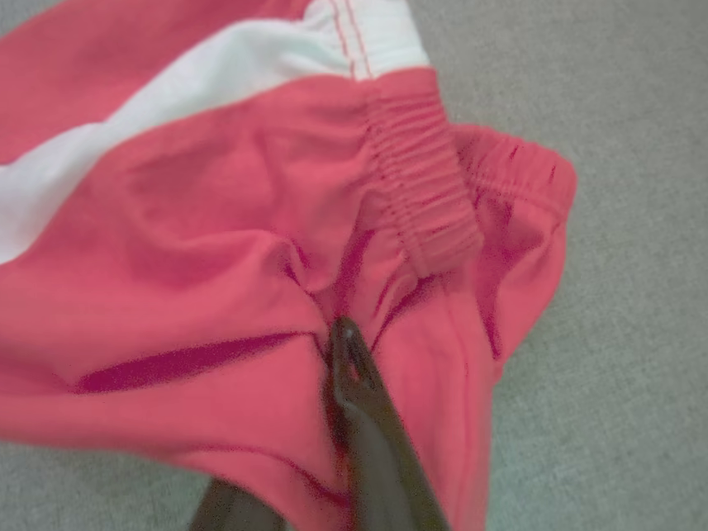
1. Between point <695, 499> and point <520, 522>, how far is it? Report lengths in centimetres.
roughly 9.3 centimetres
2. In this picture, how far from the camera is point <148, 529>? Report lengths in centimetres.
roughly 15.7 centimetres
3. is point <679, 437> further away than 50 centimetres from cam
no
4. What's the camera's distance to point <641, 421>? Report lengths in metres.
roughly 0.206 metres
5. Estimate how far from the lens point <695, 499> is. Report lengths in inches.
roughly 8.1 inches
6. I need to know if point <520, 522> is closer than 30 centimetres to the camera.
yes
